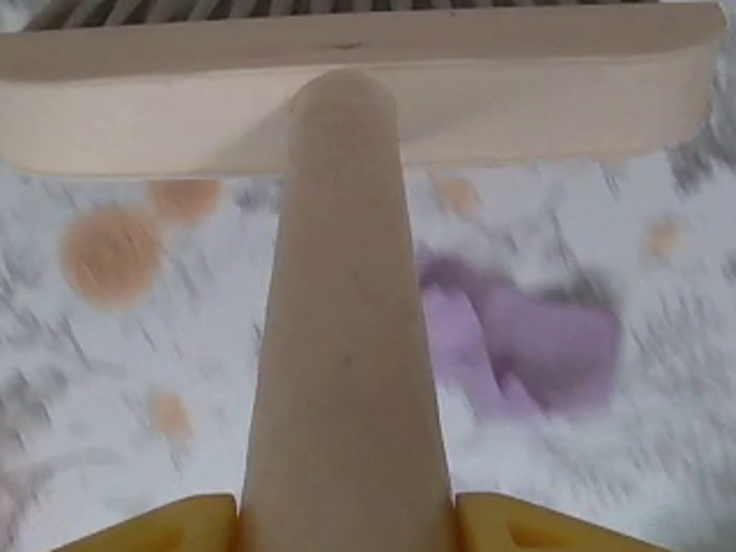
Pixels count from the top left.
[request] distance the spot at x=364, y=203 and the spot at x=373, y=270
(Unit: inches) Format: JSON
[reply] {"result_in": 0.6}
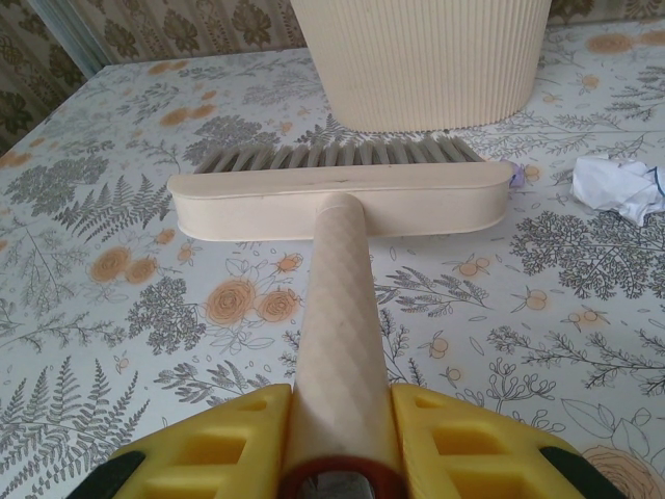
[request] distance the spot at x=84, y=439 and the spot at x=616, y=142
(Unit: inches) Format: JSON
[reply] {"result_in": 17.8}
